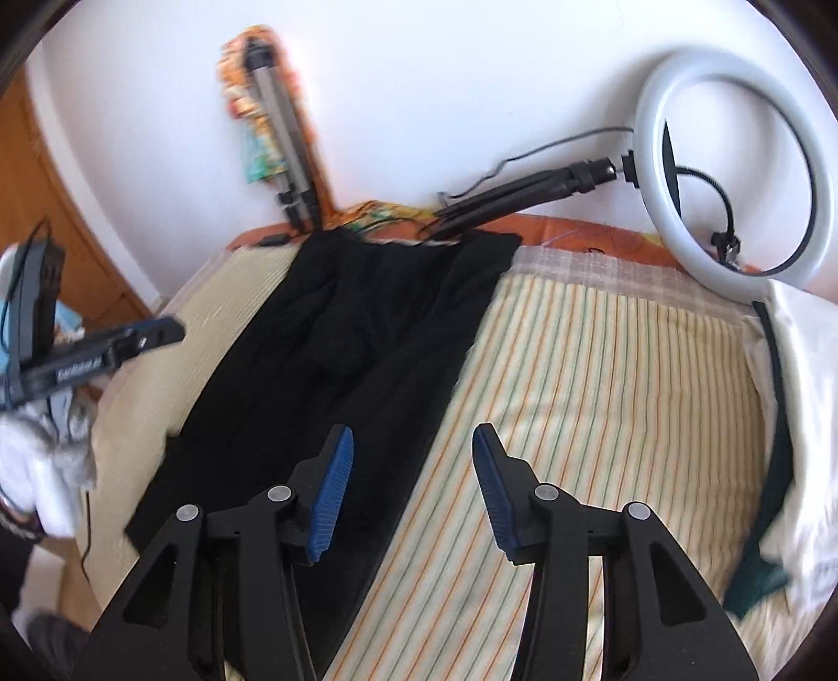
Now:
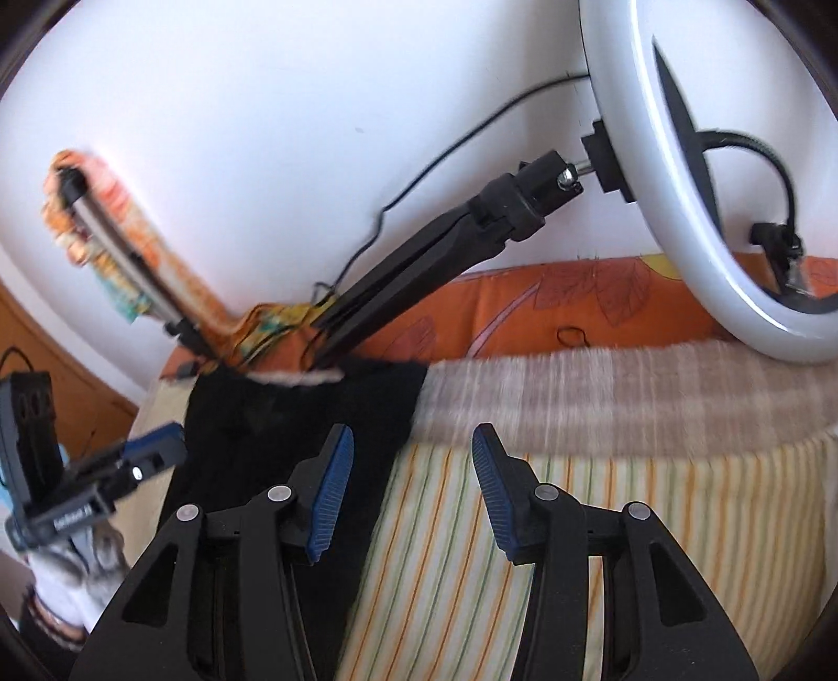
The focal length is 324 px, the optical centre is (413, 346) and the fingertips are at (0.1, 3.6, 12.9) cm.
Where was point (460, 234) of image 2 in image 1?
[555, 181]
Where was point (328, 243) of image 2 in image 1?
[462, 169]
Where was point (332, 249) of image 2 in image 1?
[463, 174]
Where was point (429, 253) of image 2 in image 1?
[533, 186]
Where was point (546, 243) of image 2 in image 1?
[587, 211]
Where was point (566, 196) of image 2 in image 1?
[608, 177]
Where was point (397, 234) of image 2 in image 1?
[509, 177]
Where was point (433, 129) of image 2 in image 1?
[550, 128]
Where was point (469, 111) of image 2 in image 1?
[571, 126]
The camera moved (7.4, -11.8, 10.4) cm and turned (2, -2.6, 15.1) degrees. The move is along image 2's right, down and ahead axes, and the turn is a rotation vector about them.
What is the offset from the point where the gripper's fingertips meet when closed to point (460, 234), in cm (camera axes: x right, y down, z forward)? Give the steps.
In image 1: (555, 181)
Lens distortion: too large to triangulate
Depth by eye ≈ 13.8 cm
Right of the camera ≈ 2.1 cm
Down from the camera ≈ -5.0 cm
Offset = (right, down, depth) - fingertips = (2.1, -5.0, 13.8) - (0.1, 3.6, 12.9) = (2.0, -8.6, 0.9) cm
If I closed now, would that point be between the fingertips? no
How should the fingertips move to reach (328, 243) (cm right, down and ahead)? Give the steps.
In image 1: (462, 169)
Lens distortion: noticeable, but triangulation still works here
With the camera's turn undone = (462, 169) rotated by (-2, 2.6, -15.1) degrees = (430, 174)
Parallax in x = 430 - 328 = 102 px
Pixels from centre = 430 - 413 = 17 px
Depth = (focal length · move right - pixels from centre · move ahead) / parallax = (324 · 7.4 - 17 · 10.4) / 102 = (2397.6 - 176.8) / 102 = 2220.8 / 102 = 21.8 cm
Right of the camera ≈ -6.1 cm
Down from the camera ≈ -7.4 cm
Offset = (right, down, depth) - fingertips = (-6.1, -7.4, 21.8) - (0.1, 3.6, 12.9) = (-6.2, -11.0, 8.9) cm
If I closed now, would that point be between the fingertips? no
